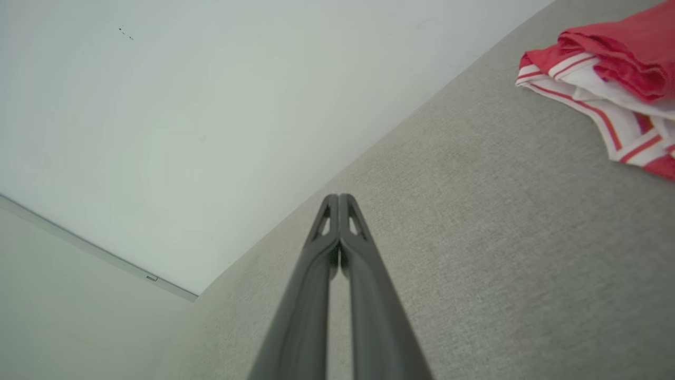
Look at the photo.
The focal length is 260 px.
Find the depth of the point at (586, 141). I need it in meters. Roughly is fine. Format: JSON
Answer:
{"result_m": 0.18}
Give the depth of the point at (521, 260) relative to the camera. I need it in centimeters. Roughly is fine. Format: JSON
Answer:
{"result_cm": 17}
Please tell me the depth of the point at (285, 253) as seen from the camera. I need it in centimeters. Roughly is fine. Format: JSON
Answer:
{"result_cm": 43}
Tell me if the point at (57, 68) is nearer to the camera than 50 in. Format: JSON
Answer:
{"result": true}
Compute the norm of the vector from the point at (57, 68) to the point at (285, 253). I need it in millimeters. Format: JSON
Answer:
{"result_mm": 739}
